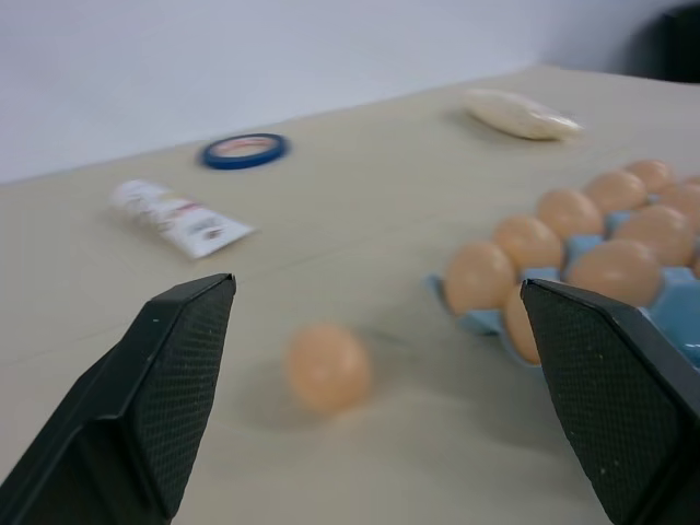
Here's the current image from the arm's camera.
**From the camera, how far is pixel (547, 205)? I need it in mm.**
287mm

**From the camera, how far is pixel (644, 384)? I need it in mm.**
63mm

**From the camera, how far is pixel (265, 148)? I need it in mm.**
598mm

**From the camera, how far is pixel (327, 358)? I need it in mm.**
196mm

**From the camera, how far is pixel (679, 361)? I need it in mm.**
64mm

**From the camera, how far is pixel (360, 392)? I need it in mm.**
202mm

